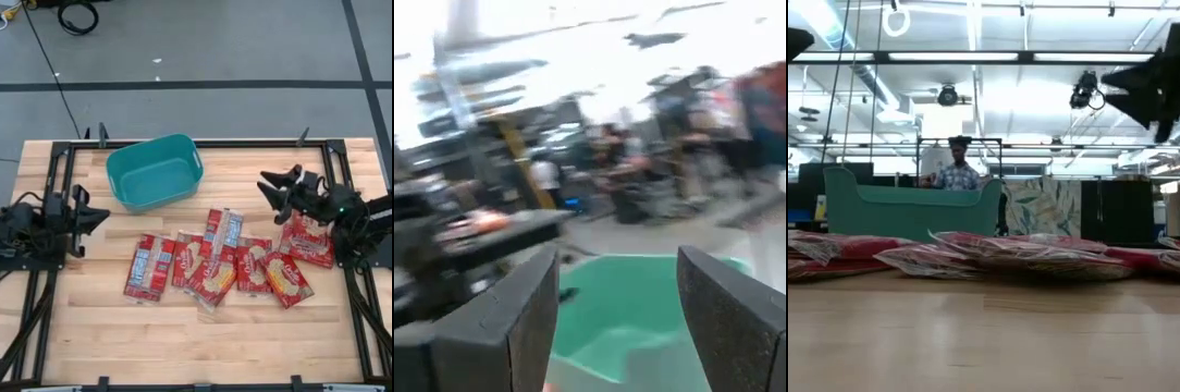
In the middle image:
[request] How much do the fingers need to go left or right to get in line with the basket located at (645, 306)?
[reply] Compared with the fingertips, the basket located at (645, 306) sits off to the side by 0.073 m right.
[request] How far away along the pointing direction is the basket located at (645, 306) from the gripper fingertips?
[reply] The forward distance from the fingertips along the gripper's axis to the basket located at (645, 306) is 0.329 m.
